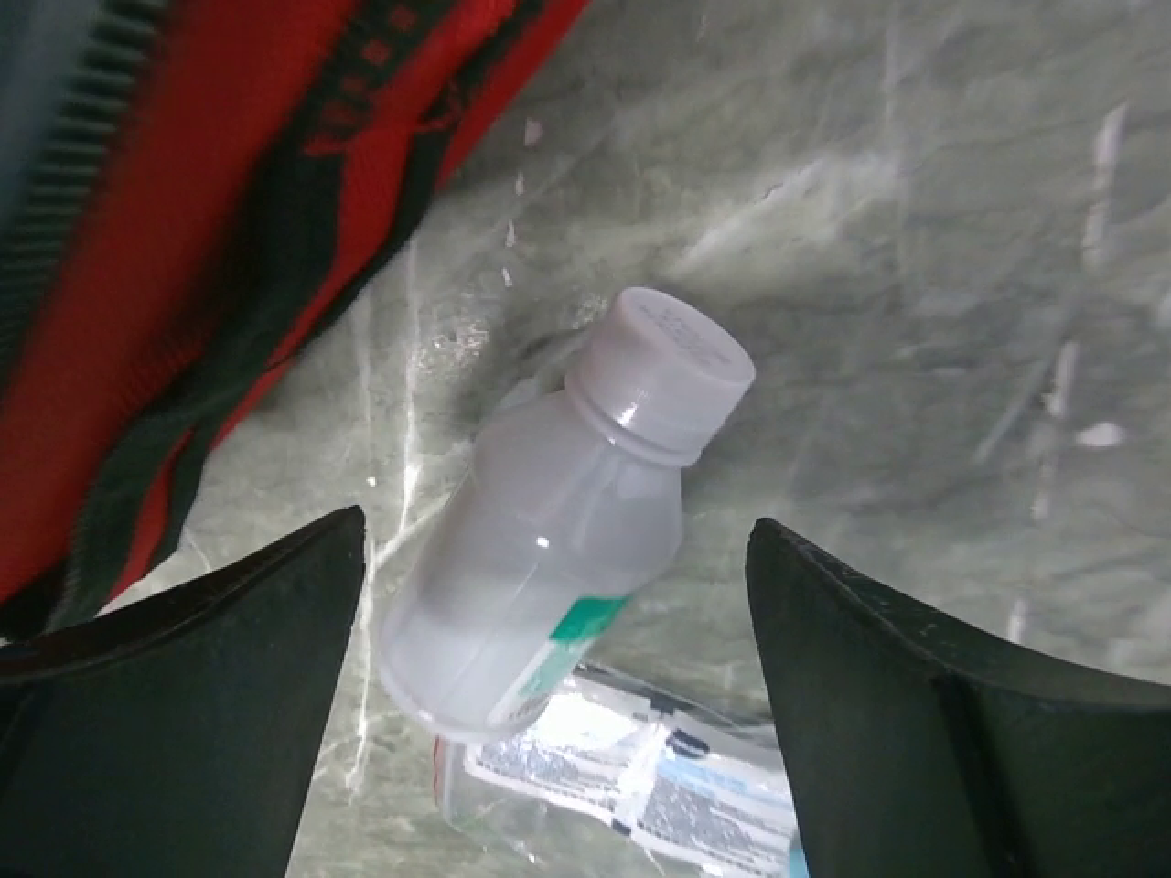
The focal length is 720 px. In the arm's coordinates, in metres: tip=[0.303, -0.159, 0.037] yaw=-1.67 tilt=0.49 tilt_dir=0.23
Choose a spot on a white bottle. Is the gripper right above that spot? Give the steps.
White bottle: at (562, 520)
Spot straight below the gripper: (554, 528)
Gap right in the image ≈ 0.006 m
Gap up in the image ≈ 0.014 m
Image right, in the arm's axes = (cos(yaw), sin(yaw)) = (cos(-1.67), sin(-1.67)) = (-0.099, -0.995)
Image up, in the arm's axes = (-sin(yaw), cos(yaw)) = (0.995, -0.099)
Move = gap right × image right + gap up × image up = 0.006 × (-0.099, -0.995) + 0.014 × (0.995, -0.099) = (0.013, -0.007) m
Target = tip + move = (0.303, -0.159) + (0.013, -0.007) = (0.316, -0.166) m
Distance to move = √(0.013² + (-0.007)²) = 0.015 m
Lined up (within 0.02 m)? 0.015 < 0.02, so yes
